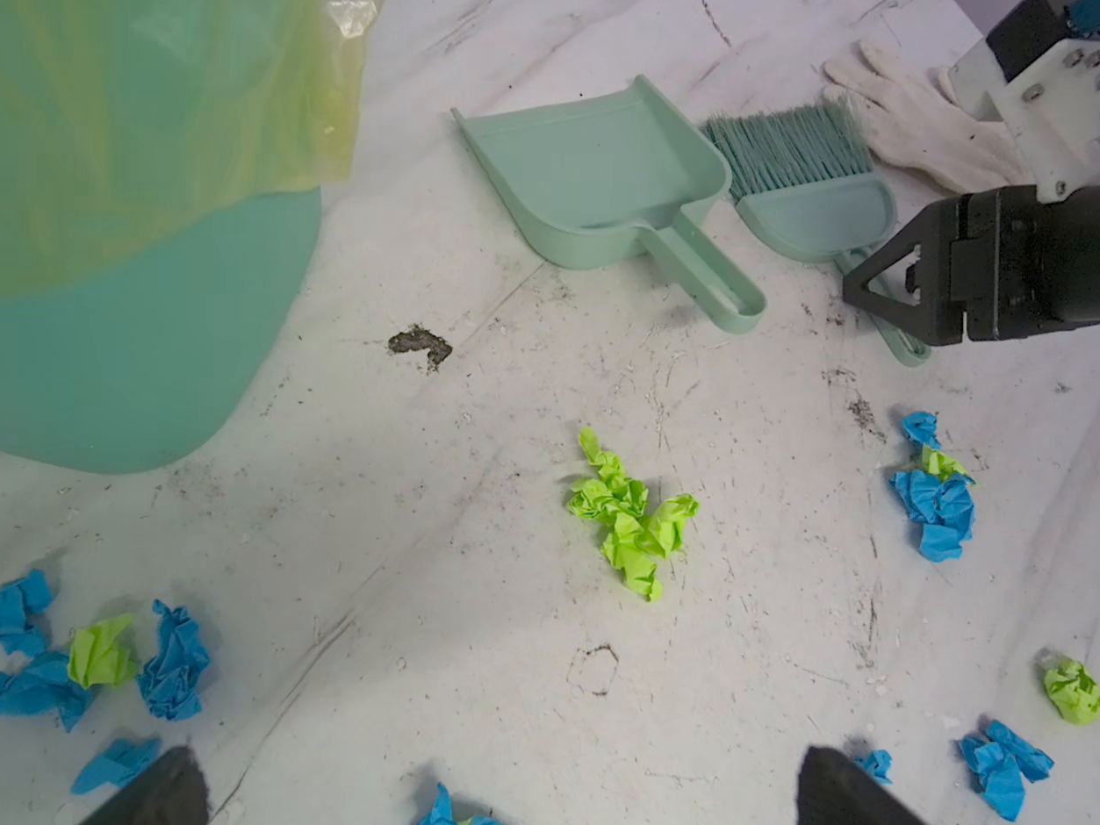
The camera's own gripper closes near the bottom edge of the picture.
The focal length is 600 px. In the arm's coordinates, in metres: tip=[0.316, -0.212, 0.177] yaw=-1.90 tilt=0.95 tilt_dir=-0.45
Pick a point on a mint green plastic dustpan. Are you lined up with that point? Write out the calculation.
Mint green plastic dustpan: pixel (607, 175)
Spot straight below the gripper: (433, 782)
Offset right in the picture ~ 0.094 m
Offset up in the picture ~ 0.319 m
Picture right, in the arm's axes = (cos(yaw), sin(yaw)) = (cos(-1.90), sin(-1.90)) = (-0.323, -0.946)
Picture up, in the arm's axes = (-sin(yaw), cos(yaw)) = (0.946, -0.323)
Move = offset right * picture right + offset up * picture up = 0.094 * (-0.323, -0.946) + 0.319 * (0.946, -0.323) = (0.271, -0.192) m
Target = tip + move = (0.316, -0.212) + (0.271, -0.192) = (0.587, -0.404) m
Distance to move = sqrt(0.271**2 + (-0.192)**2) = 0.332 m
Lined up (within 0.02 m)? 0.332 >= 0.02, so no
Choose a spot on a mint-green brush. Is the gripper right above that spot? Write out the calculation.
Mint-green brush: pixel (813, 197)
Spot straight below the gripper: (433, 782)
Offset right in the picture ~ 0.240 m
Offset up in the picture ~ 0.327 m
Picture right, in the arm's axes = (cos(yaw), sin(yaw)) = (cos(-1.90), sin(-1.90)) = (-0.323, -0.946)
Picture up, in the arm's axes = (-sin(yaw), cos(yaw)) = (0.946, -0.323)
Move = offset right * picture right + offset up * picture up = 0.240 * (-0.323, -0.946) + 0.327 * (0.946, -0.323) = (0.232, -0.333) m
Target = tip + move = (0.316, -0.212) + (0.232, -0.333) = (0.548, -0.545) m
Distance to move = sqrt(0.232**2 + (-0.333)**2) = 0.406 m
Lined up (within 0.02 m)? 0.406 >= 0.02, so no
